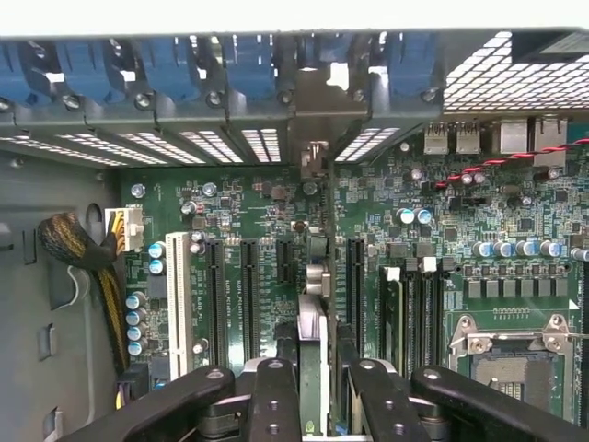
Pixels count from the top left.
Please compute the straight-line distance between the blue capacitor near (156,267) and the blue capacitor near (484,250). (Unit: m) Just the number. 0.187
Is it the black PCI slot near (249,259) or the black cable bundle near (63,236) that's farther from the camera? black PCI slot
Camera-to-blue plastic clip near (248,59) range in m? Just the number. 0.087
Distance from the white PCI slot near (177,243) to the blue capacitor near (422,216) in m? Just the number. 0.140
